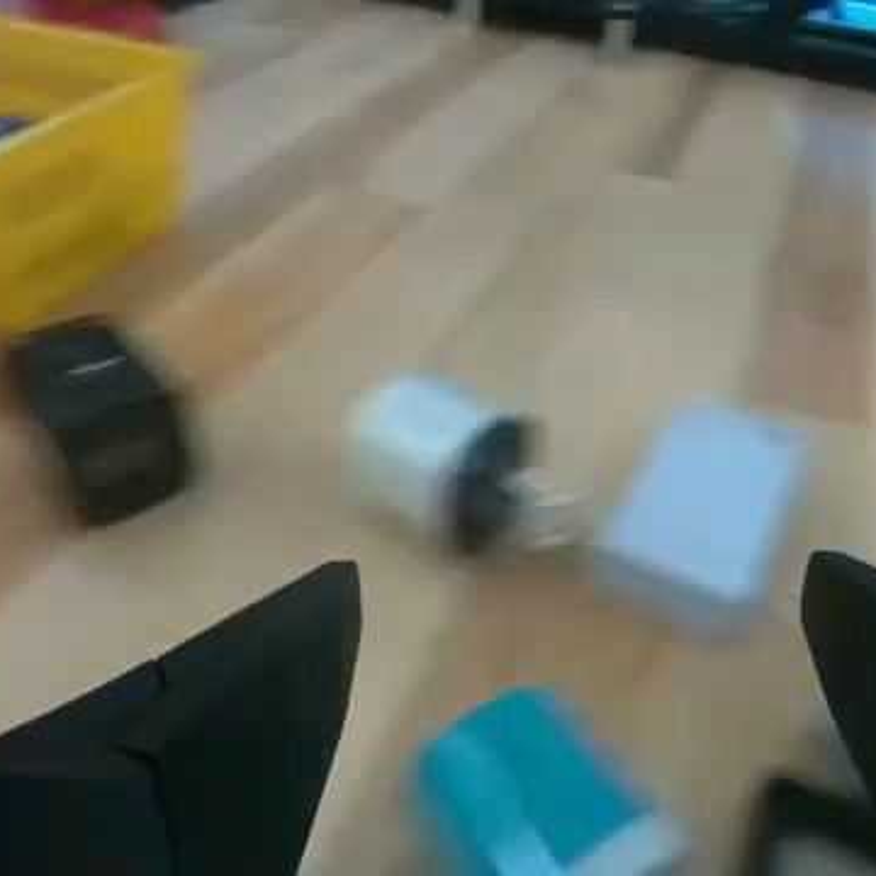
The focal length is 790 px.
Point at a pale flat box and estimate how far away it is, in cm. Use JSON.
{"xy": [704, 509], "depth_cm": 19.4}
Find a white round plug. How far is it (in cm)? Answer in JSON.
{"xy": [431, 456], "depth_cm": 18.0}
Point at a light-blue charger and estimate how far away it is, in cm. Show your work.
Pixel: (529, 779)
Edges: (412, 782), (629, 782)
Size in the image = 629 - 412 = 217 px
True size ≈ 3.5 cm
Depth = focal length × true size / size in the image = 790 × 3.5 / 217 = 12.7 cm
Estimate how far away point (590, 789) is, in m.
0.12
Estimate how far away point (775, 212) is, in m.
0.38
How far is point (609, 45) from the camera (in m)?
0.57
